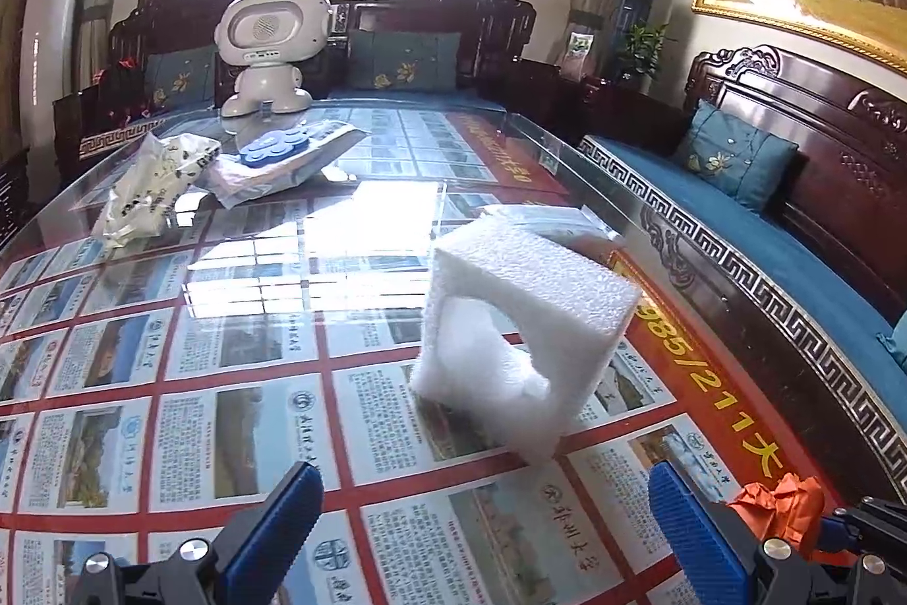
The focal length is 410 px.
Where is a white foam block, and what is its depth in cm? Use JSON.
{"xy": [569, 307], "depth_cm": 14.1}
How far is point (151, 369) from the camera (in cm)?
17.7
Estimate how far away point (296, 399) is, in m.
0.191
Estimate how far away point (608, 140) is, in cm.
133.1
